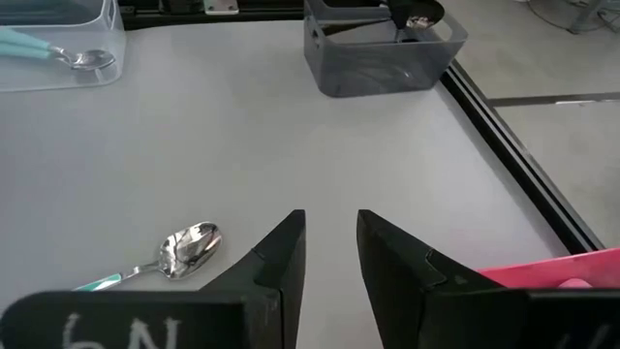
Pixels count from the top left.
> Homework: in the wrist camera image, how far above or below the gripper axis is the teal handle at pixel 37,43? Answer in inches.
2.7 up
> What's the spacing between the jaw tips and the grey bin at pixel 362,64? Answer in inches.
12.7
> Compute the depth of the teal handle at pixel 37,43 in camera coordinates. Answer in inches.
13.9
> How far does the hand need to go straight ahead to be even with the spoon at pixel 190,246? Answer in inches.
5.4
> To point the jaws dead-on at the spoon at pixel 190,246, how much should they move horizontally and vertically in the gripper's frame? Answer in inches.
4.5 left, then 4.0 down
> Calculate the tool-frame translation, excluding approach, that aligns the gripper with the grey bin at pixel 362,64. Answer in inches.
2.2 right, then 1.7 up
